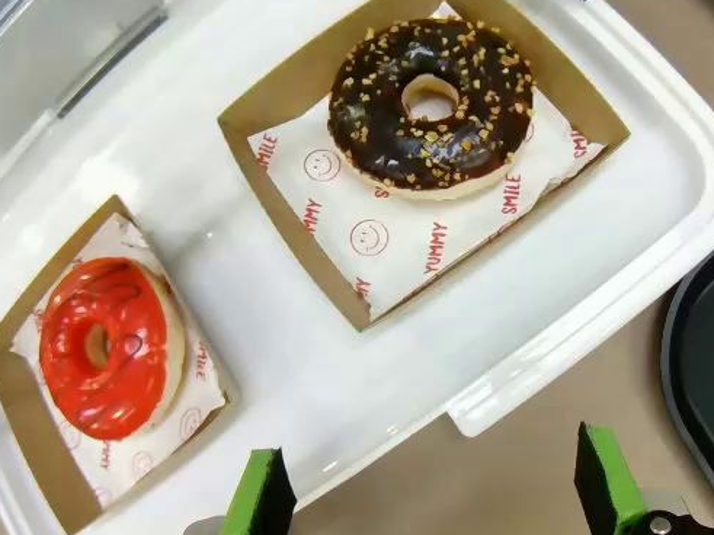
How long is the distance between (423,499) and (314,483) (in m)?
0.051

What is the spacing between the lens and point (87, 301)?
0.248 meters

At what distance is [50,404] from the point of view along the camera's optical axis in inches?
11.25

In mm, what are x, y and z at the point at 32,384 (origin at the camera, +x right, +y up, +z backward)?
(-208, -72, -287)

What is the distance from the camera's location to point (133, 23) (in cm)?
28.6

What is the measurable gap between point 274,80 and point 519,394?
0.599 ft

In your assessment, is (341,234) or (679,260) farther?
(341,234)

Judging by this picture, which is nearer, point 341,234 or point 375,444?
point 375,444

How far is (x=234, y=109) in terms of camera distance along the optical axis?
0.247m

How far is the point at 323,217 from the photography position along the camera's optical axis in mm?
251

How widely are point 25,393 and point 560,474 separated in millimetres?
309

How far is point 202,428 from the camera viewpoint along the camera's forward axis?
0.787 ft

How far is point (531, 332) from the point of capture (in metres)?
0.220

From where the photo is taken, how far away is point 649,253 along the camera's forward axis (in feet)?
0.649

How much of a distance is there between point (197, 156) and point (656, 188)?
23.9cm

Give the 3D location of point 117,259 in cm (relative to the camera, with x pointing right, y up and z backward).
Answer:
(-12.5, 0.5, -25.6)

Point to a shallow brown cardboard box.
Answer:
(278, 202)

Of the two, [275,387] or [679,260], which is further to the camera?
[275,387]
